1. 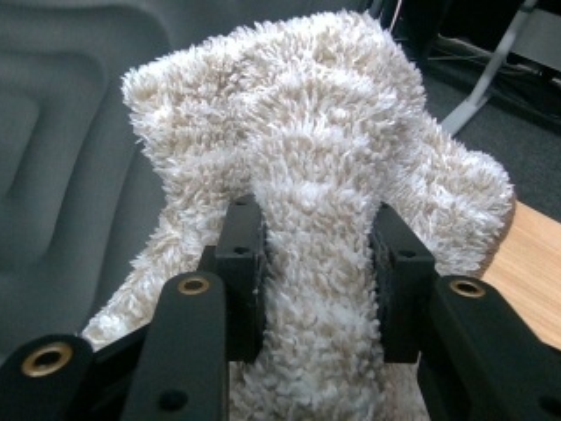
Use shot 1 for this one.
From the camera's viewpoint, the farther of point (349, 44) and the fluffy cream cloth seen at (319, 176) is point (349, 44).
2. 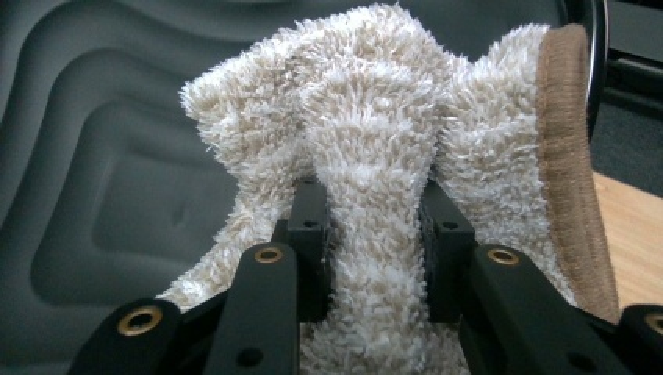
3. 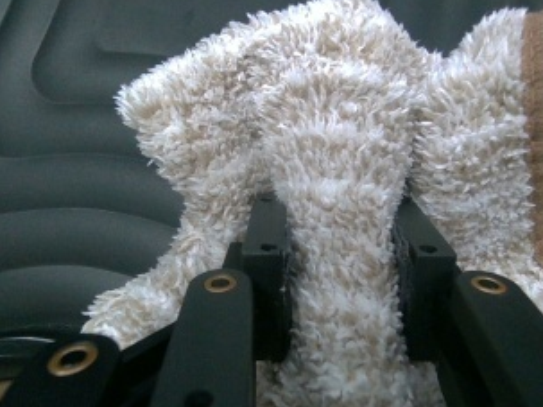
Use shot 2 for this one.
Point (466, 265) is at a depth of 0.078 metres.
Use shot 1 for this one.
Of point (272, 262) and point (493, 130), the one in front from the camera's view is point (272, 262).
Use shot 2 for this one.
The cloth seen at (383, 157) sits 0.095 metres from the camera.
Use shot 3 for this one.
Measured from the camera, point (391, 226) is 0.090 metres away.
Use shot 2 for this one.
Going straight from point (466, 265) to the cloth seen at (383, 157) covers 0.035 metres.
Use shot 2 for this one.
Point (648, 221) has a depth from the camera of 0.316 metres.
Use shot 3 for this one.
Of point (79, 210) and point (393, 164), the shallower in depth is point (393, 164).
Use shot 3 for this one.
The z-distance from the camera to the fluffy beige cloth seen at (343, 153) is 0.094 metres.
